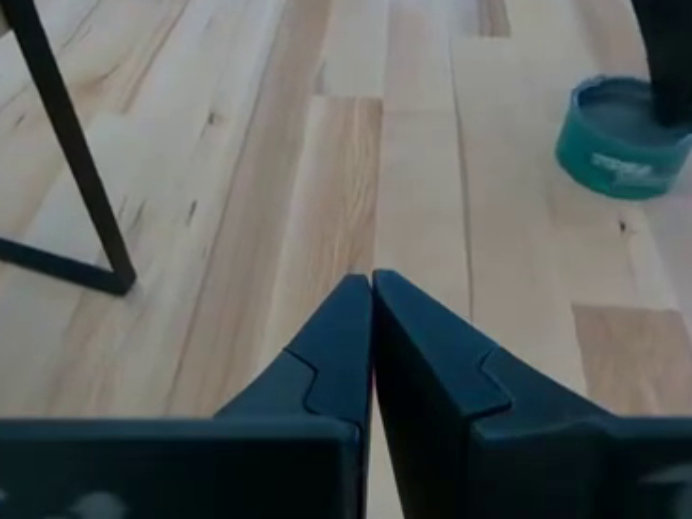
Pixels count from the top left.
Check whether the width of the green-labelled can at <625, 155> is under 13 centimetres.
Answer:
yep
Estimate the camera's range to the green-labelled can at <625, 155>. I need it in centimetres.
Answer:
29.6 centimetres or so.
